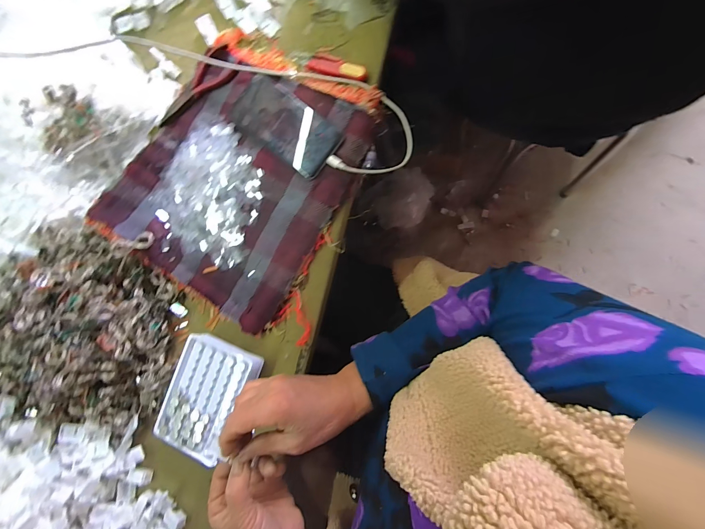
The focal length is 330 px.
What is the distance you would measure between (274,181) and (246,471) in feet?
1.081

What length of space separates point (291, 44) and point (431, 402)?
0.494m

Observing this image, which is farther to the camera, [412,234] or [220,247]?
[412,234]

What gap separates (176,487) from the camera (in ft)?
1.375

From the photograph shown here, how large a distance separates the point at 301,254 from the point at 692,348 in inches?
13.72

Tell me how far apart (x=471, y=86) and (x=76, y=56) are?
604mm

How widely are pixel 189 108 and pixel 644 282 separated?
1273mm

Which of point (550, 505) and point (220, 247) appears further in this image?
point (220, 247)

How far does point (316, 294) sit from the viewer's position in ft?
1.361

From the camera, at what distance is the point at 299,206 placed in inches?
16.50

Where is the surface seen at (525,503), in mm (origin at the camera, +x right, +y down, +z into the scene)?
(69, 95, 130)

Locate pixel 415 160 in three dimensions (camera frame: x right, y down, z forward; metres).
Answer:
(0.200, -0.327, 1.029)

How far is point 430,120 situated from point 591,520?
101.2 cm

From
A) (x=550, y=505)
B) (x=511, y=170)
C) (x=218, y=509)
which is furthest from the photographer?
(x=511, y=170)

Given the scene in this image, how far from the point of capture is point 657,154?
1.044 metres

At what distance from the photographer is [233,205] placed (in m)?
0.433

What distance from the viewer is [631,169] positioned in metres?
1.052

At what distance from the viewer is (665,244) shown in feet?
3.250

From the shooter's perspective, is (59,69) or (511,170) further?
(511,170)

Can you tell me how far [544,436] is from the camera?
160 mm

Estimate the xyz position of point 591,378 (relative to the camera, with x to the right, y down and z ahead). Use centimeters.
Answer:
(13.9, 6.6, 18.9)

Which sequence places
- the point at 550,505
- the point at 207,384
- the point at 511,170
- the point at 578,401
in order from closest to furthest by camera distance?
the point at 550,505 < the point at 578,401 < the point at 207,384 < the point at 511,170

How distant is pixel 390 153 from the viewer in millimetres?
1056
